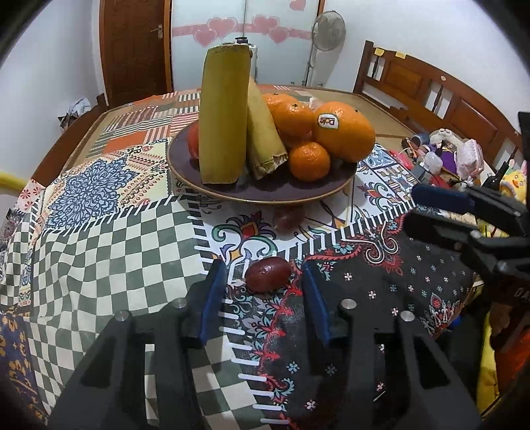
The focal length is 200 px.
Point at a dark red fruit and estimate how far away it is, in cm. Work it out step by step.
Position in the image: (267, 274)
Edge pixels: (244, 279), (291, 270)
Size in the image = √((291 - 244)² + (279 - 270)²) = 48 px
Actual size ≈ 2.9 cm
Depth = focal length · actual size / size in the image = 200 · 2.9 / 48 = 12.1 cm
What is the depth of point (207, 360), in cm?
8.8
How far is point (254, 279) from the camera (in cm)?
11.3
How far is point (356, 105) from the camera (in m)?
1.102
